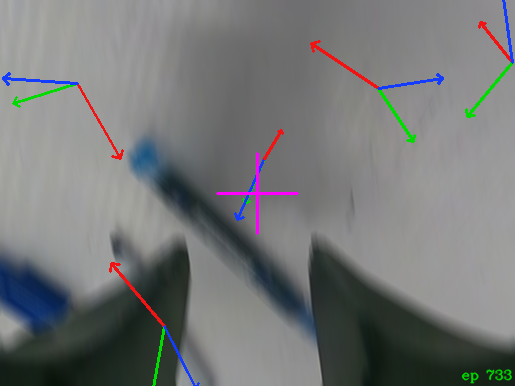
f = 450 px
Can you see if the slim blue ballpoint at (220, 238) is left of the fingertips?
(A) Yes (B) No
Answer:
(A) Yes
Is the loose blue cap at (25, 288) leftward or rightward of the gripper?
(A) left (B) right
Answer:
(A) left
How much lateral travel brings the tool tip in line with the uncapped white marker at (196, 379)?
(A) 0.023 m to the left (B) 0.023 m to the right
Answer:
(A) 0.023 m to the left
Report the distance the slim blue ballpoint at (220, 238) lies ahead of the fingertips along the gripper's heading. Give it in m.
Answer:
0.010 m.
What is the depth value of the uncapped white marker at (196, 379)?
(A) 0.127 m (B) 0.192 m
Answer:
(B) 0.192 m
